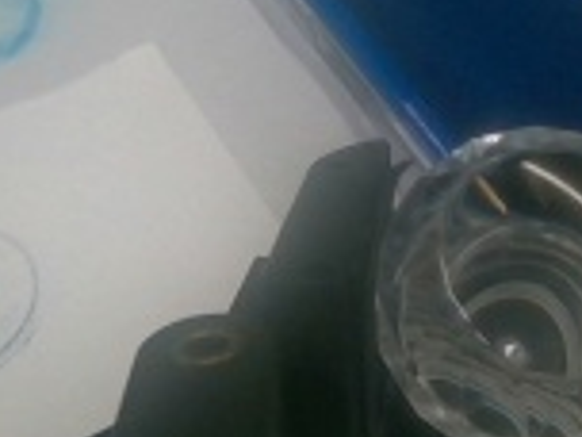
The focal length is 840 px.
How much further from the camera does the spot at pixel (338, 136) appear to be than the spot at pixel (423, 354)? Measure in centimeters. Format: JSON

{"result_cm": 15.0}

Estimate the distance from the camera to the spot at pixel (223, 362). Measure in centimeters. Format: JSON

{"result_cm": 7.2}

What distance separates the spot at pixel (116, 343) from the spot at pixel (223, 362)? Measure in centimeters. Format: JSON

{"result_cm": 14.0}

Depth to the spot at pixel (388, 1), please. Measure in centimeters. Format: JSON

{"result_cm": 23.4}

Work out how far the spot at pixel (338, 136) is from the spot at pixel (423, 354). Measure in centimeters. Format: JSON

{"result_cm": 15.4}

Straight-line distance, the spot at pixel (105, 258) to the spot at pixel (155, 258)? Measure in centimeters. Format: JSON

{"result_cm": 1.2}

Depth estimate for the spot at pixel (155, 258), please. Measure in centimeters. Format: JSON

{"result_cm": 21.7}

Please tell me the depth of the spot at pixel (105, 258) as seen from the camera. Measure in centimeters. Format: JSON

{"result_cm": 21.8}

